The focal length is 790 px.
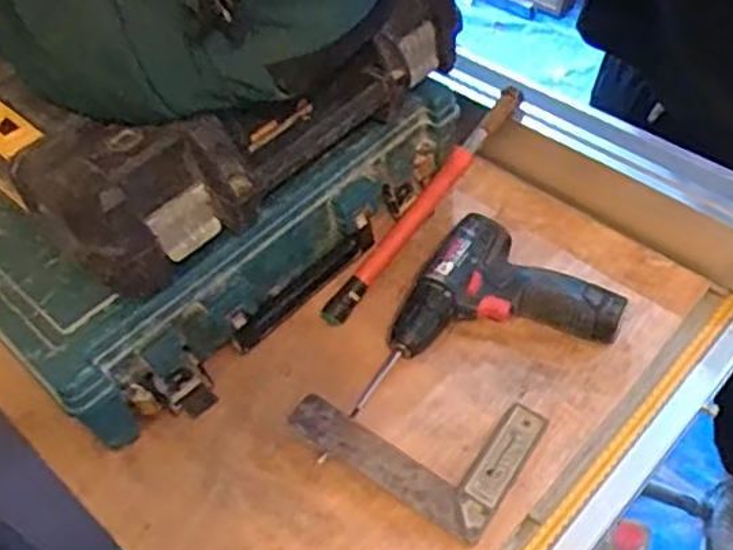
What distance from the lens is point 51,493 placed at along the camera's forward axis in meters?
1.206

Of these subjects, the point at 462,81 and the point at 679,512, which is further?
the point at 679,512

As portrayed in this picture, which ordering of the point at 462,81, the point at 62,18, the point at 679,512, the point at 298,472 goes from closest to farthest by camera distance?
the point at 62,18 < the point at 298,472 < the point at 462,81 < the point at 679,512

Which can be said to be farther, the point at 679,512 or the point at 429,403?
the point at 679,512

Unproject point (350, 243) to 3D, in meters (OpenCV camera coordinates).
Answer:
(-0.016, -0.032, 0.801)

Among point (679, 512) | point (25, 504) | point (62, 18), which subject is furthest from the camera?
point (679, 512)

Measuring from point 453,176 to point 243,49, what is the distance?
28.8cm

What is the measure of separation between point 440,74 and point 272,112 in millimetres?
200

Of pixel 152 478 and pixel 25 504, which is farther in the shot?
pixel 25 504

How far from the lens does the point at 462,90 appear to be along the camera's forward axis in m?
0.807

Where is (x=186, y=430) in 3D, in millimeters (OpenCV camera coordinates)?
(-159, 138, 717)

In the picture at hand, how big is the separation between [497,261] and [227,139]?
0.892ft

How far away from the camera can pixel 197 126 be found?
0.609m

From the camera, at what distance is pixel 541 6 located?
8.208ft

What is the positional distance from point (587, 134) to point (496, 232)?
16.3cm

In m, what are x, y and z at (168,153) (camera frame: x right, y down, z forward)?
(-0.151, -0.094, 0.613)

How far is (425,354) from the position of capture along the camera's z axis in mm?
716

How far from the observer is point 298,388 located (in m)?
0.727

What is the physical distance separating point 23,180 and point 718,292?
0.621 metres

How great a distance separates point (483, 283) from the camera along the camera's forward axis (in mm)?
724

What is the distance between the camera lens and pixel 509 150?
81.8 centimetres

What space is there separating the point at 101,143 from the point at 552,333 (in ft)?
1.377

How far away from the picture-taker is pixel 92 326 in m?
0.651
